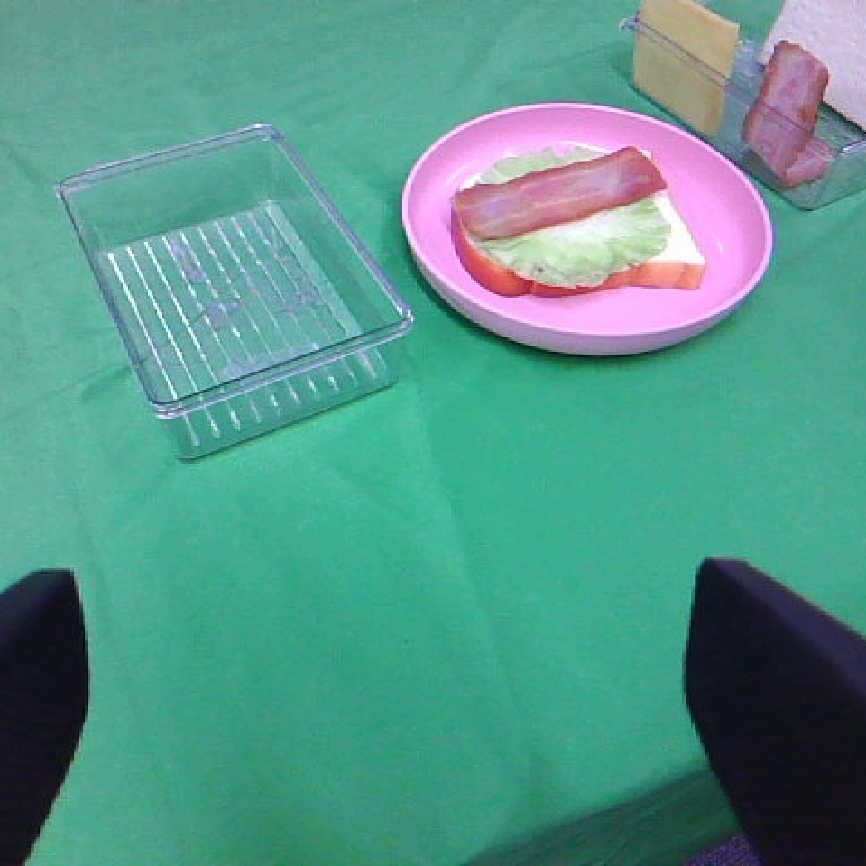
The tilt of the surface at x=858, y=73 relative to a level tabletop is 88 degrees.
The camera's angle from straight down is 38 degrees.
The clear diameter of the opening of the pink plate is 19.7 centimeters.
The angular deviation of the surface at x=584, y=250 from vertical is 86 degrees.
